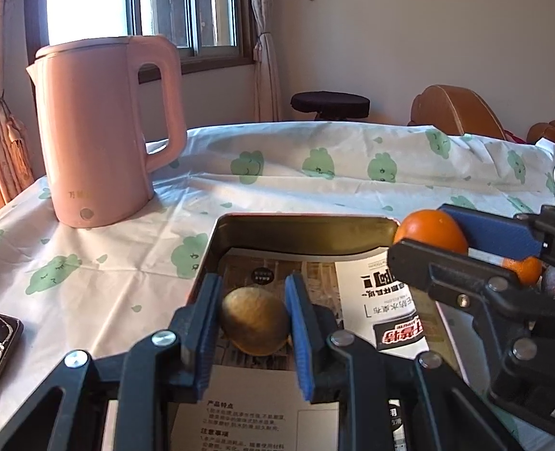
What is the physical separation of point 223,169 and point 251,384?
28.6cm

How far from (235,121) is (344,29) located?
123.1cm

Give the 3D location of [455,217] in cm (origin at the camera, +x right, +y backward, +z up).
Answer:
(8.4, -12.1, 0.3)

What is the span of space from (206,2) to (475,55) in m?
2.161

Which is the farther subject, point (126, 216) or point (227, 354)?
point (126, 216)

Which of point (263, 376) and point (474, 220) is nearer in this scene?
point (474, 220)

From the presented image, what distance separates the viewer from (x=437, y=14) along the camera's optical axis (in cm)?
165.7

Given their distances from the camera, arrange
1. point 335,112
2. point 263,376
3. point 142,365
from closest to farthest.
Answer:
point 142,365, point 263,376, point 335,112

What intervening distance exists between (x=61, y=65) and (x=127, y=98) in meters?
0.088

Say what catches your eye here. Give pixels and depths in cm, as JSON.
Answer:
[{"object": "pink kettle", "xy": [104, 135], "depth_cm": 26.4}, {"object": "brown kiwi", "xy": [255, 320], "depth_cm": 9.6}, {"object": "metal tray", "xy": [305, 222], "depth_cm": 24.0}]

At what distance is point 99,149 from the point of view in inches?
10.49

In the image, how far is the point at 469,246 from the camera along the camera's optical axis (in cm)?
12.0

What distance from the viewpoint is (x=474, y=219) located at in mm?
114

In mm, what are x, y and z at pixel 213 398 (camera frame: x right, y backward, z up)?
(-35, -148, -102)

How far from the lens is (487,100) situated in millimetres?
1876

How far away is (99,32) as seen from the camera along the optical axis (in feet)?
2.921

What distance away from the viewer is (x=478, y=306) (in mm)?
74

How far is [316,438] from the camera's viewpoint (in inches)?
5.05
